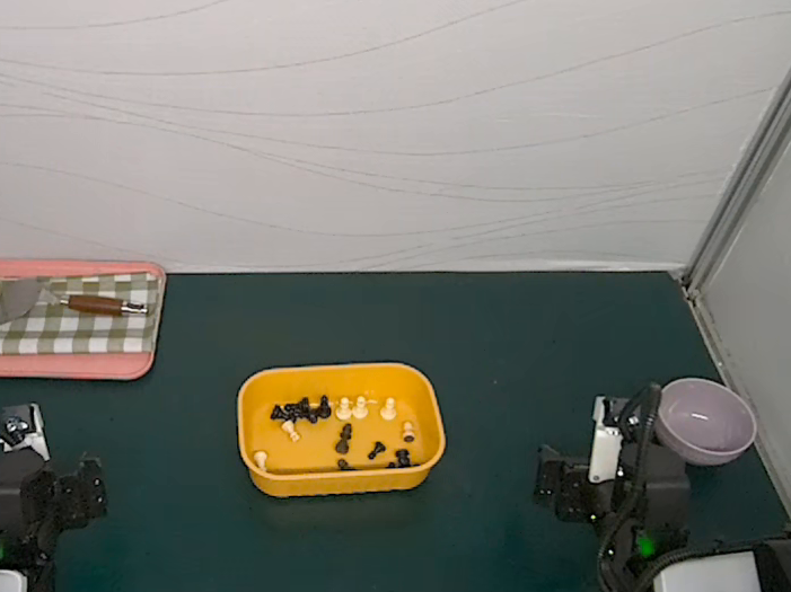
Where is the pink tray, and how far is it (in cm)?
(106, 365), 112.8 cm
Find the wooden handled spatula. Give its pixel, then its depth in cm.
(18, 298), 120.4 cm
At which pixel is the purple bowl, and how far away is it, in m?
(697, 421), 1.049 m
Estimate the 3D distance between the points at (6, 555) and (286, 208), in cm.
62.9
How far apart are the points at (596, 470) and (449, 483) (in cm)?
18.9
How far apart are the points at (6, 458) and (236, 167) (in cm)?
53.4
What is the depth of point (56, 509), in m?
0.86
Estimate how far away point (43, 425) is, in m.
0.87
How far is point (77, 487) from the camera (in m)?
0.87
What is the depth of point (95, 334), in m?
1.15
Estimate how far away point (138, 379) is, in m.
1.11
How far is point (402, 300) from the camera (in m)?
1.21
